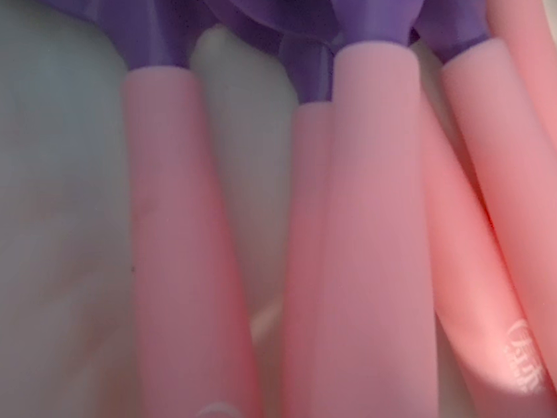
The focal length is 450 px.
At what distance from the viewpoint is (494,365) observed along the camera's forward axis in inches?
4.14

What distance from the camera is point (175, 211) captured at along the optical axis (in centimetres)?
10.3

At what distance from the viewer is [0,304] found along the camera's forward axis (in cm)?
9.4

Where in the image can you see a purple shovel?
(377, 201)

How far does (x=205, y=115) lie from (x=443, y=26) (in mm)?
60

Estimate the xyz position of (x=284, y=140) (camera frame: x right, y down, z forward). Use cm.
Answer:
(0.3, -1.7, 11.8)

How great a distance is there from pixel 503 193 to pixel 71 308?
0.333 ft

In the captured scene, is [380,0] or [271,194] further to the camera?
[271,194]

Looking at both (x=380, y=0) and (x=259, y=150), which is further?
(x=259, y=150)

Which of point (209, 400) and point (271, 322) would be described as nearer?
point (209, 400)

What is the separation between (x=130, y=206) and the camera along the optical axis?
108 millimetres

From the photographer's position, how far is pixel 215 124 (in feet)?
0.388

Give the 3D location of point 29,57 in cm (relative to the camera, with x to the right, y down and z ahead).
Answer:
(-5.4, -3.3, 11.3)

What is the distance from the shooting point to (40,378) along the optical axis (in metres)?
0.099

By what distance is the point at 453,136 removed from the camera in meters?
0.112

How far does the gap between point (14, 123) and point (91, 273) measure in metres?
0.035

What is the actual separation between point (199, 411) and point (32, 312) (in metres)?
0.037

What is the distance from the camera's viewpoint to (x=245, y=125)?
0.387 ft
